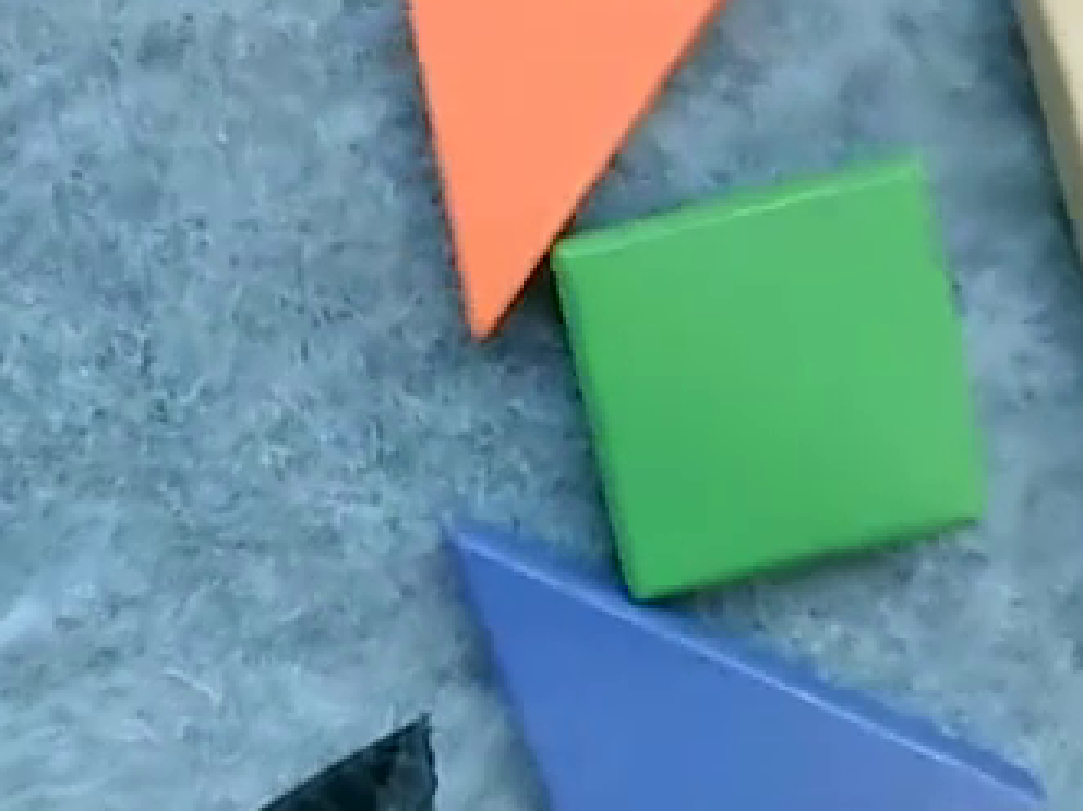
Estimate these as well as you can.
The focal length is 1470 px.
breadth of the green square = 34 millimeters
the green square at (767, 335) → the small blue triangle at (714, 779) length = 43 millimeters
